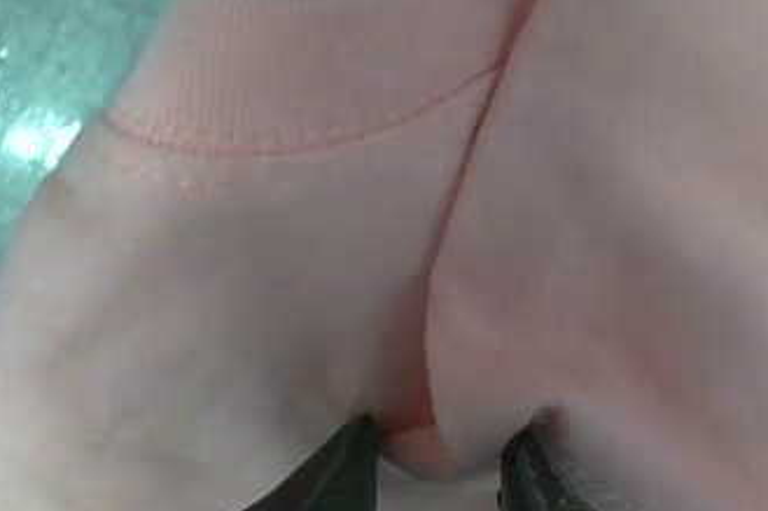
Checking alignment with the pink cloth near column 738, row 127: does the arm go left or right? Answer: right
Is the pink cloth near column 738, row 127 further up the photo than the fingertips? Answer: yes
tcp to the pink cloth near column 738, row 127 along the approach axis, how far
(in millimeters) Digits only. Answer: 27
